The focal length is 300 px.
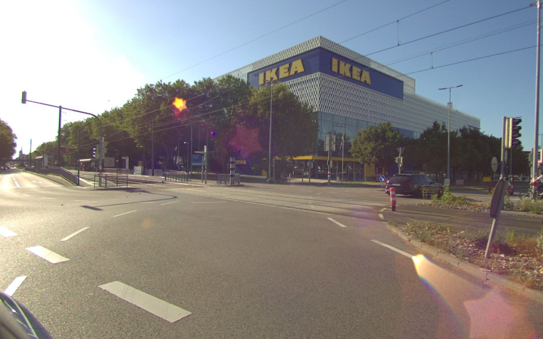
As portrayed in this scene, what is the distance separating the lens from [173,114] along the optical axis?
66.8 meters

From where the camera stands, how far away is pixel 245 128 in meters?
58.6

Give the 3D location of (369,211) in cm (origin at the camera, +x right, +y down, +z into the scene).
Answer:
(353, 148, 1107)

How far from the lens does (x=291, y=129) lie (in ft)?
161

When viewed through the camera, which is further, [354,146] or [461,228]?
[354,146]

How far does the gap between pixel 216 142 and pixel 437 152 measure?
5012cm

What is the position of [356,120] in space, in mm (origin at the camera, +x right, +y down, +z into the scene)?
(22031, -12512, 79364)

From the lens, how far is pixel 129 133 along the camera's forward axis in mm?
69162

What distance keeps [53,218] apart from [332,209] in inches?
365

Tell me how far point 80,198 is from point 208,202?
7.37 meters

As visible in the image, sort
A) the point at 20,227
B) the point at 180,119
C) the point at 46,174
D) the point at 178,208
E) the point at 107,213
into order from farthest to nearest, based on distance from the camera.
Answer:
the point at 180,119, the point at 46,174, the point at 178,208, the point at 107,213, the point at 20,227

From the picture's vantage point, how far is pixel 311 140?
5521cm

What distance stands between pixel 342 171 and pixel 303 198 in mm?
48800

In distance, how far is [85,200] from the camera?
14889mm

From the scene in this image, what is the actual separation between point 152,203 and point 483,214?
1286 centimetres

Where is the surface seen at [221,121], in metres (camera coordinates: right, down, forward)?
(-9.27, -8.69, 56.00)

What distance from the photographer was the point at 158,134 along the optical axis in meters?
60.9

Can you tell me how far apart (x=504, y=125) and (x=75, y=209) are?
1656 cm

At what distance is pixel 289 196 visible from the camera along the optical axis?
1745 centimetres

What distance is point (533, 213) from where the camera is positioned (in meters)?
11.1

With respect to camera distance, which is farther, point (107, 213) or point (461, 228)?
point (107, 213)

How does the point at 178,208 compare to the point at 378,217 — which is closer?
the point at 378,217

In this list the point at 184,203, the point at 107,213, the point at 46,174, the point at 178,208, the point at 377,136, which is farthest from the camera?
the point at 377,136
